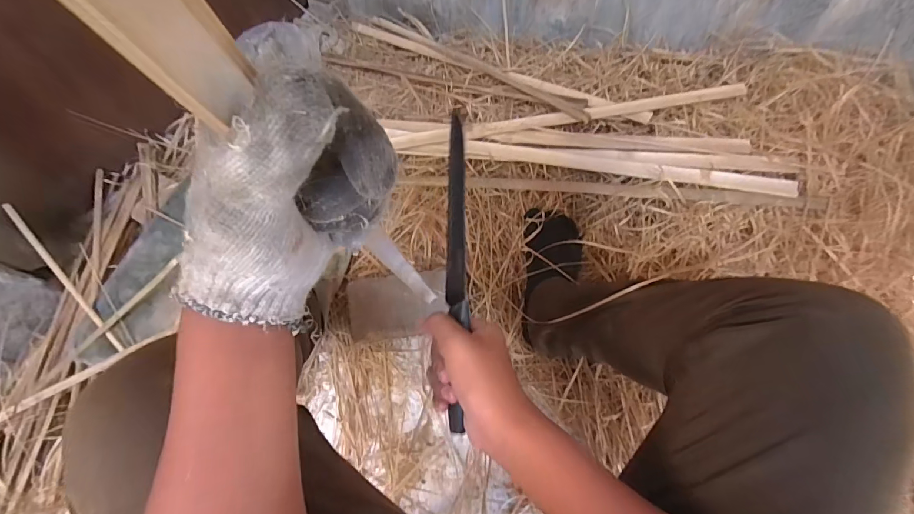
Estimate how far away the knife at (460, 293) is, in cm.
37.4
